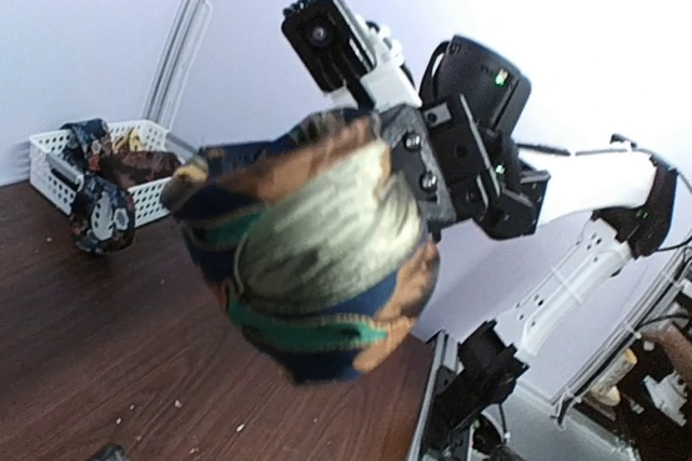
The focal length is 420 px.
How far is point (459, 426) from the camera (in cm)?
51.8
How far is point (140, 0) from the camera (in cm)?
61.7
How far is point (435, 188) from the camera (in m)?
0.194
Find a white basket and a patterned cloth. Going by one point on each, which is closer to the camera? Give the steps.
White basket: at (49, 144), depth: about 57.5 cm
Patterned cloth: at (307, 239), depth: about 9.2 cm
Compare the depths: 9.2 < 57.5
Closer to the camera: patterned cloth
